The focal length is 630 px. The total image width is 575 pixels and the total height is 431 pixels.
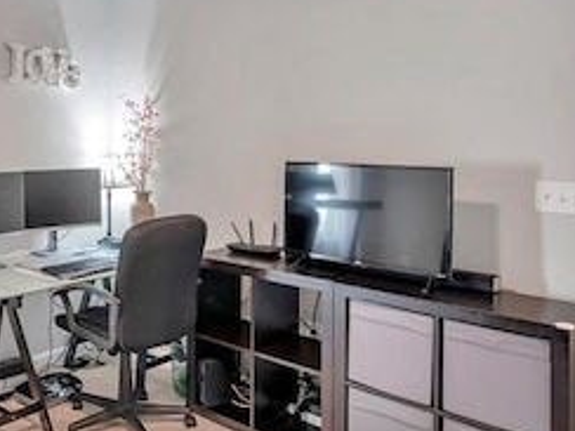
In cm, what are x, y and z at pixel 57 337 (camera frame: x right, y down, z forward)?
(-147, 80, 394)

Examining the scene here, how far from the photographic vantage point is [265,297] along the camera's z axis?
3.24m

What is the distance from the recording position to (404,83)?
3225 millimetres

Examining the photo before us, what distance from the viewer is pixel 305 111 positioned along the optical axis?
138 inches

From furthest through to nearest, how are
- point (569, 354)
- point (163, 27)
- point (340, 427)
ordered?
1. point (163, 27)
2. point (340, 427)
3. point (569, 354)

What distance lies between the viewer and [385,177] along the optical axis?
9.81 ft

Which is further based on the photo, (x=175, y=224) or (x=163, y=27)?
(x=163, y=27)

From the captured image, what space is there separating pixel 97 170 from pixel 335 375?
185 cm

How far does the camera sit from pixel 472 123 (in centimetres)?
309

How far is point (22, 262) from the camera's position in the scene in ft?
11.1

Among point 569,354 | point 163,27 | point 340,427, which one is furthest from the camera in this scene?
point 163,27

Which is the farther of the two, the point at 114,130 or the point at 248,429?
the point at 114,130

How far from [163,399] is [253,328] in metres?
0.80

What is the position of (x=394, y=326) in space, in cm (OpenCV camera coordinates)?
(37, 42, 280)

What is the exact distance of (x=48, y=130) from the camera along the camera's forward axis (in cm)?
375

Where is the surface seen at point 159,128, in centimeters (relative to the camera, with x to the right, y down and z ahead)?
(-83, -56, 401)

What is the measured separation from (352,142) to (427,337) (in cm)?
107

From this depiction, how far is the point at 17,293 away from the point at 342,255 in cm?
150

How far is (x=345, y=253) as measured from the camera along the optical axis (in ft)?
10.2

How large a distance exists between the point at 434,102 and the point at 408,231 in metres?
0.65

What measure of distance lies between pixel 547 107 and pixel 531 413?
1.18 metres

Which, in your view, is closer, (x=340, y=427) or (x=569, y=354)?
(x=569, y=354)

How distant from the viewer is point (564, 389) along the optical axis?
8.24ft
